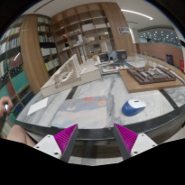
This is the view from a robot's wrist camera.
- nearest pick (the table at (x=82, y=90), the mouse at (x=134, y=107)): The mouse.
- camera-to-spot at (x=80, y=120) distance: 0.309 m.
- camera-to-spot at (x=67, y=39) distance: 2.699 m.
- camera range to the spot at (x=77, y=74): 0.601 m.
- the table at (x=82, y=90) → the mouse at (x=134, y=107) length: 0.370 m.
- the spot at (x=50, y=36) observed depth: 2.197 m.
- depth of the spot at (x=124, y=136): 0.098 m.
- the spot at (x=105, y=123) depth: 0.272 m.
